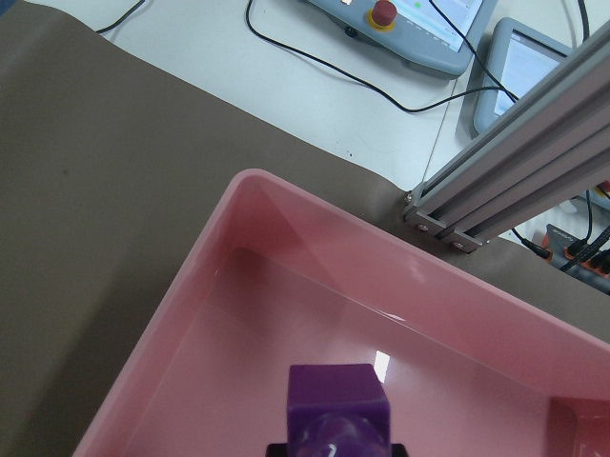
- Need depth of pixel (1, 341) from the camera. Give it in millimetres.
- I'd estimate 275 mm.
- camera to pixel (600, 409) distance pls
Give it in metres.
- Approximately 0.327 m.
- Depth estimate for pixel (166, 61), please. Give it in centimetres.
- Approximately 49.9 cm.
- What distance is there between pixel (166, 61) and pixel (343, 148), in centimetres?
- Around 22.3 cm, point to point.
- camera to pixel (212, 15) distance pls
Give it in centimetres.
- Its depth is about 53.7 cm.
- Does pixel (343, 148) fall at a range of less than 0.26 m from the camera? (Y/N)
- N
